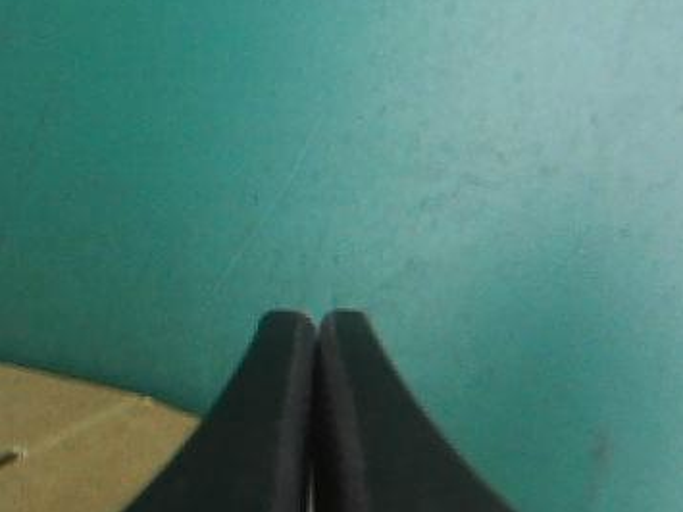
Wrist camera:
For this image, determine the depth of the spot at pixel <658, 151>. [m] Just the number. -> 0.265
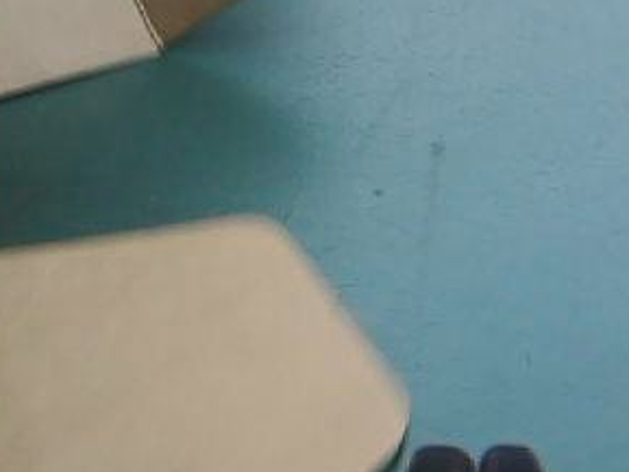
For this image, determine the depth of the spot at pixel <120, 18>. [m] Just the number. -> 0.520
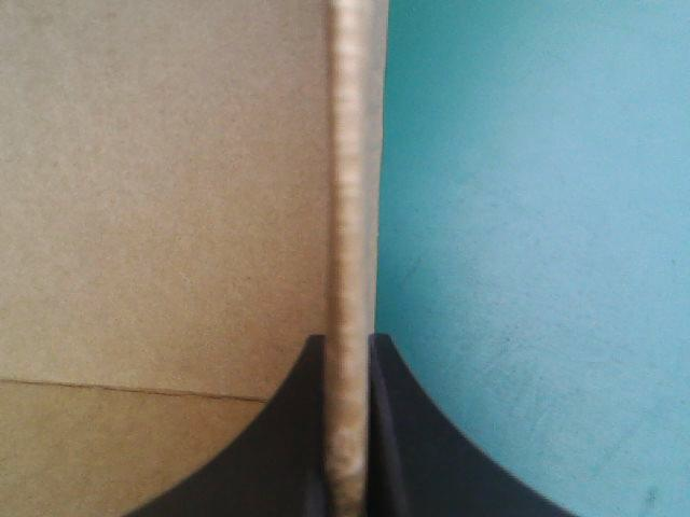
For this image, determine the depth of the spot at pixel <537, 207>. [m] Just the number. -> 0.382
